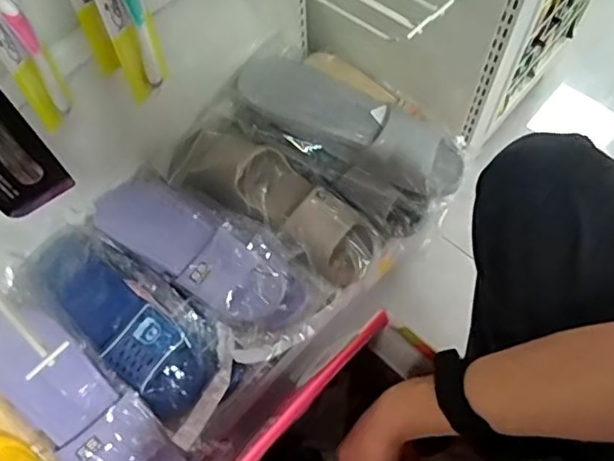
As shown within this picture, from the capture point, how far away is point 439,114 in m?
1.097

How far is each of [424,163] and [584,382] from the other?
0.560 meters

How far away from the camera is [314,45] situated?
1.104m

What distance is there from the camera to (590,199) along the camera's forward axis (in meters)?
0.403

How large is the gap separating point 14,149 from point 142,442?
443 millimetres

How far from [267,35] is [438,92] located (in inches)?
13.41

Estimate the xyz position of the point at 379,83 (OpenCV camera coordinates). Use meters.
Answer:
(0.141, -0.285, 1.108)

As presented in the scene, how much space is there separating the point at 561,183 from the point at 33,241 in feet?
2.366

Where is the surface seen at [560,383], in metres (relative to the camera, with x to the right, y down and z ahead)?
(0.165, 0.100, 0.367)

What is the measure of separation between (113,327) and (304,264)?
292 mm

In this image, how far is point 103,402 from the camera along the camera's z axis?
2.452 feet

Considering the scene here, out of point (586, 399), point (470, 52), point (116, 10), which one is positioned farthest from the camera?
point (470, 52)

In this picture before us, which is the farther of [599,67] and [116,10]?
[599,67]

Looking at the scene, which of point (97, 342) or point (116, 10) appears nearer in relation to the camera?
point (116, 10)

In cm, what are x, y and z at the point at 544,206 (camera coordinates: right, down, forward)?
(17.1, -1.7, 40.8)

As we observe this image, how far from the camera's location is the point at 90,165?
859mm

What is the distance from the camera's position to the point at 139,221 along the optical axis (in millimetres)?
868

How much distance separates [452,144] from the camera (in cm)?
92.2

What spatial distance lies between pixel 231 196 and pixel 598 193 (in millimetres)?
609

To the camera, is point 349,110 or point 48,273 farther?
point 349,110

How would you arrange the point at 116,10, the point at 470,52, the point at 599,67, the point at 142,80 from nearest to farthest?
the point at 116,10 → the point at 142,80 → the point at 470,52 → the point at 599,67

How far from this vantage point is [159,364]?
2.495 ft

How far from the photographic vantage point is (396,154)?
86.7cm
